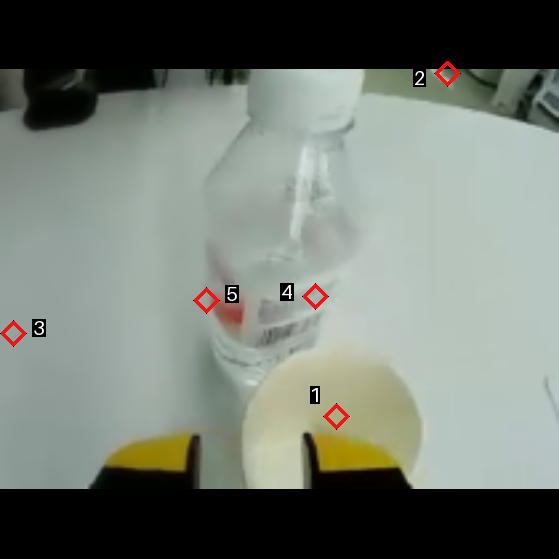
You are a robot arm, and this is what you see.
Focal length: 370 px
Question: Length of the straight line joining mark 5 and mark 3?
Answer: Looks like 0.140 meters.

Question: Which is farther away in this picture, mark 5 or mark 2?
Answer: I think mark 2.

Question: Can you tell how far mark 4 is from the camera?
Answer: 0.139 meters, roughly.

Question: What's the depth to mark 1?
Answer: Depth: 0.129 meters.

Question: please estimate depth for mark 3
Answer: 0.205 meters from the camera.

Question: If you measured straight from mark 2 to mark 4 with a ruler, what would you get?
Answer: Approximately 4.112 meters.

